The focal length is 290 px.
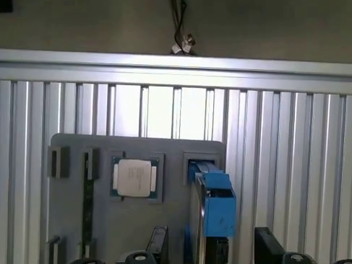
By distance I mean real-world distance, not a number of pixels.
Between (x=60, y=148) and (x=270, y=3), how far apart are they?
1110mm

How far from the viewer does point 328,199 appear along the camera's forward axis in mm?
329

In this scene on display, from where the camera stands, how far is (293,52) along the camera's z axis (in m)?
1.134

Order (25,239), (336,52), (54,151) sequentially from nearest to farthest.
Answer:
1. (54,151)
2. (25,239)
3. (336,52)

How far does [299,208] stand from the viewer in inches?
13.01

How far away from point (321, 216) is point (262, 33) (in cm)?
97.1

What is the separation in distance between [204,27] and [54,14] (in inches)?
24.17

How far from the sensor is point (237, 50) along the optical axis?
45.16 inches

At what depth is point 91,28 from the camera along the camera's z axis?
3.907ft

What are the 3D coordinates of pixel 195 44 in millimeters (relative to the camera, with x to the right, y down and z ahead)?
(83, -349, 1160)

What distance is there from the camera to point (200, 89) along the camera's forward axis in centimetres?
34.2

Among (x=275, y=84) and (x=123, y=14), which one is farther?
(x=123, y=14)

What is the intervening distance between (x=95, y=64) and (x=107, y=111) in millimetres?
58

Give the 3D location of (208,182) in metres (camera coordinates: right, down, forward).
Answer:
(0.021, 0.032, 0.179)

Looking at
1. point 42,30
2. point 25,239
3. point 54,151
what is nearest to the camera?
point 54,151

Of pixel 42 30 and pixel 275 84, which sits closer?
pixel 275 84

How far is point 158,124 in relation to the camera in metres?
0.342

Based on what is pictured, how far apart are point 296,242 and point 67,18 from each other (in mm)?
1205

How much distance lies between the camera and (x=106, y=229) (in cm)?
33.9

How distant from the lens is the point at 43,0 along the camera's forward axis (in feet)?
3.953

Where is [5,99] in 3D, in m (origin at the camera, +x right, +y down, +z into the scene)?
(-0.204, -0.039, 0.352)

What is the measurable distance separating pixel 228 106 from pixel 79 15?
1.064m
